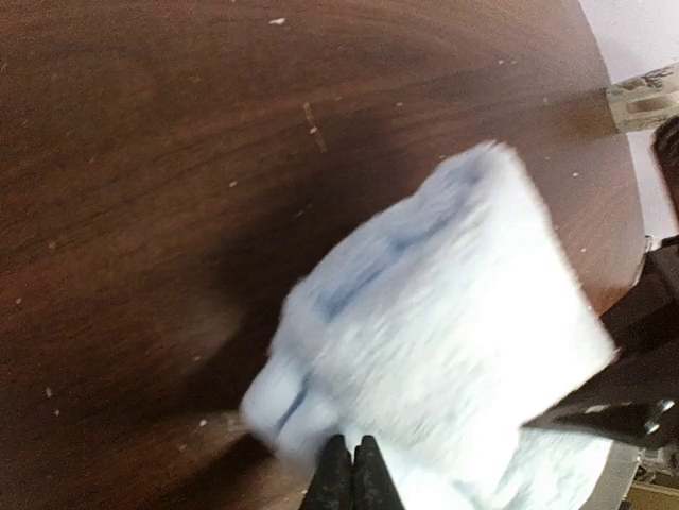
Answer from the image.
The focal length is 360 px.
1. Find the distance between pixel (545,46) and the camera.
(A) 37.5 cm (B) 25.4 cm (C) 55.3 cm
(B) 25.4 cm
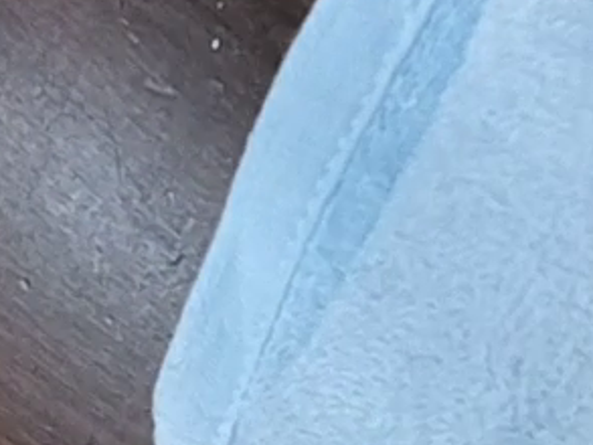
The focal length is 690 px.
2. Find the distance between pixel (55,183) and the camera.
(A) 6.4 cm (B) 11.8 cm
(B) 11.8 cm
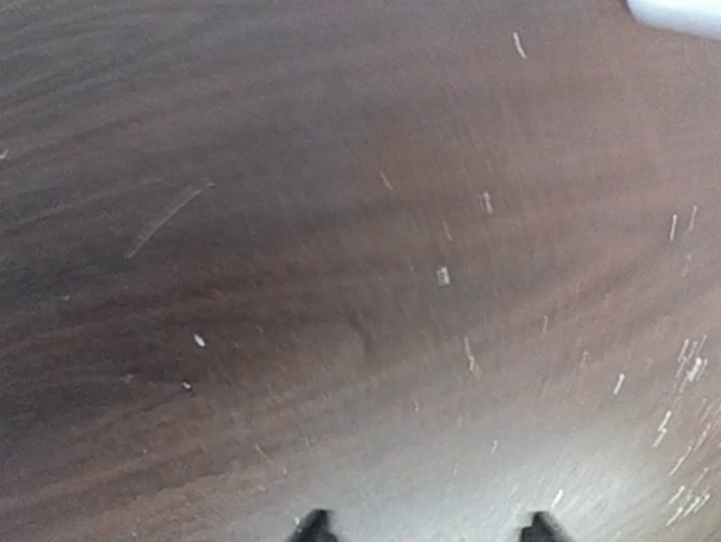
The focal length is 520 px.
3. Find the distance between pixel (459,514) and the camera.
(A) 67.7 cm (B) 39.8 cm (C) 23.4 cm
(C) 23.4 cm
